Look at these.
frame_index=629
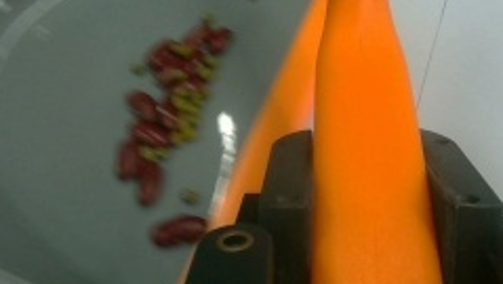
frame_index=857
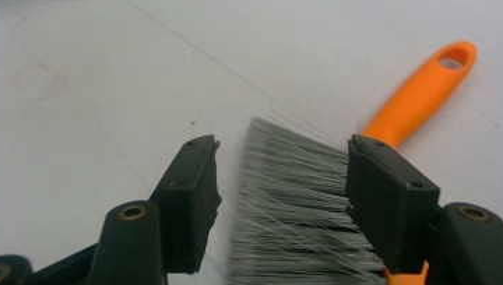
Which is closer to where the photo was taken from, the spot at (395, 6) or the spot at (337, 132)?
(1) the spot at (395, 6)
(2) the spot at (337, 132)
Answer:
(2)
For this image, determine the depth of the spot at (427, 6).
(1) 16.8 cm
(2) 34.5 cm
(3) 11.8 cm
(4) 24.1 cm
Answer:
(4)
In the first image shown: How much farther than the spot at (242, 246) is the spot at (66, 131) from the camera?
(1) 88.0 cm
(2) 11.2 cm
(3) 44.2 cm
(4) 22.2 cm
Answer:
(2)
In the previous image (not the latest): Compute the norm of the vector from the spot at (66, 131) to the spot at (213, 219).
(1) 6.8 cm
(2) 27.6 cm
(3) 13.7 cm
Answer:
(1)
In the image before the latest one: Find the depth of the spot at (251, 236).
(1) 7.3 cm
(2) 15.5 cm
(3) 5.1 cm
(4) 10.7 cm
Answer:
(1)
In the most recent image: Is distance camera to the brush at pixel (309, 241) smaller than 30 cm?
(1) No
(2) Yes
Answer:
(2)
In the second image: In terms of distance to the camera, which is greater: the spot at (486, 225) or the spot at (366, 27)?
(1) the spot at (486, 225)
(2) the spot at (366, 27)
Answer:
(2)
